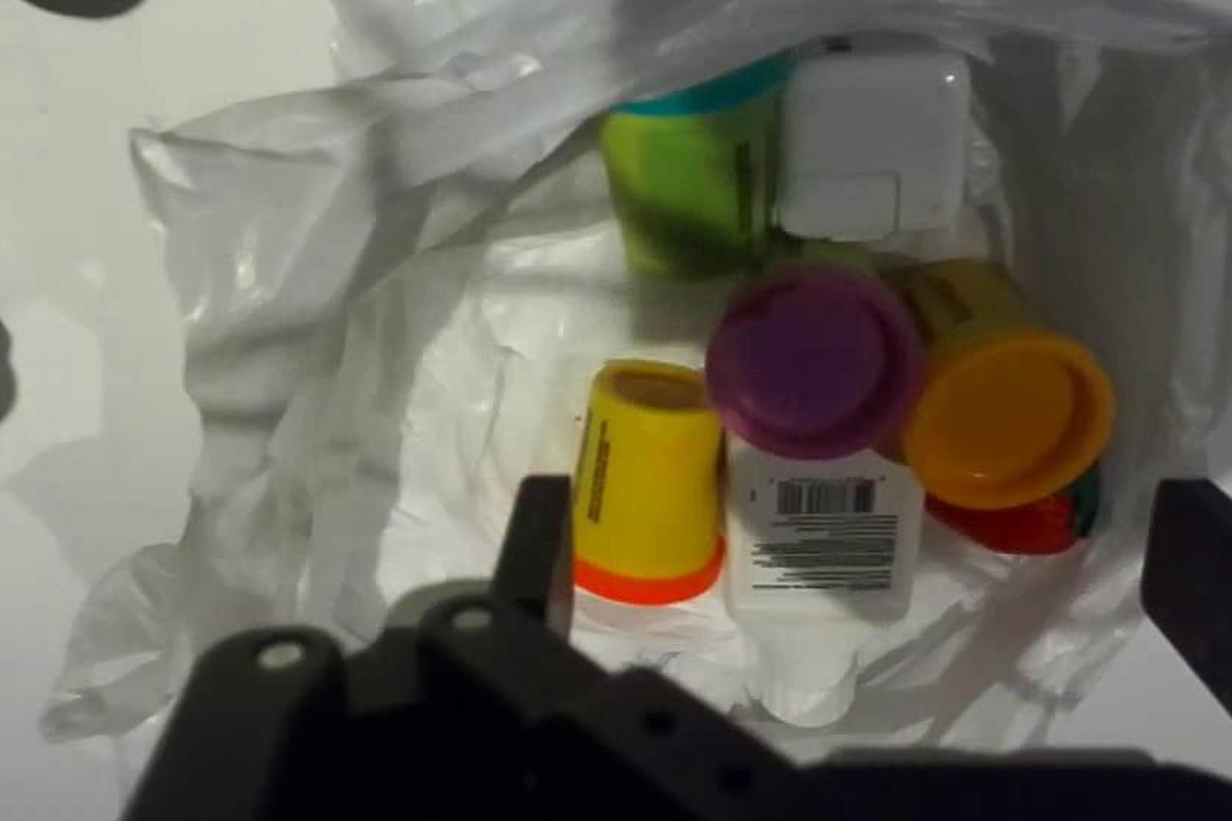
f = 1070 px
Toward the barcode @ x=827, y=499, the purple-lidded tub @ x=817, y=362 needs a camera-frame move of 0.9 cm right, 3.8 cm down and 4.3 cm forward.
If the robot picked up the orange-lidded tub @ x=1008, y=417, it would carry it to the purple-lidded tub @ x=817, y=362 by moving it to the left in the frame.
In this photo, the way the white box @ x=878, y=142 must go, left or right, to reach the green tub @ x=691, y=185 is left.
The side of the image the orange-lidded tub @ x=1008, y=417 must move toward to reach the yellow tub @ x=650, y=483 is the left.
